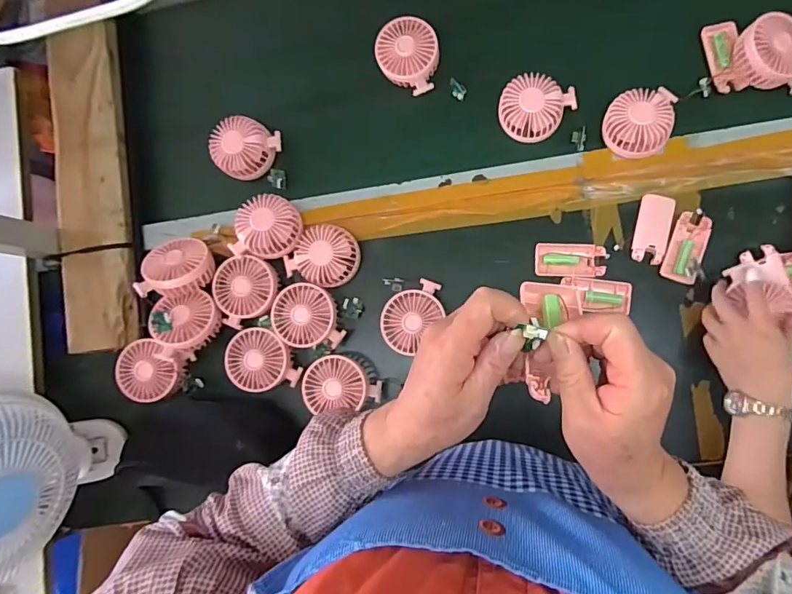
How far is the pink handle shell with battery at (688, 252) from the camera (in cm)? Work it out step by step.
Edges: (699, 210), (674, 282)
True size: about 10.2 cm
Size in the image = sqrt((699 - 674)^2 + (282 - 210)^2) = 76 px
Focal length: about 480 px
Distance from the camera = focal length * true size / size in the image = 480 * 10.2 / 76 = 64.4 cm
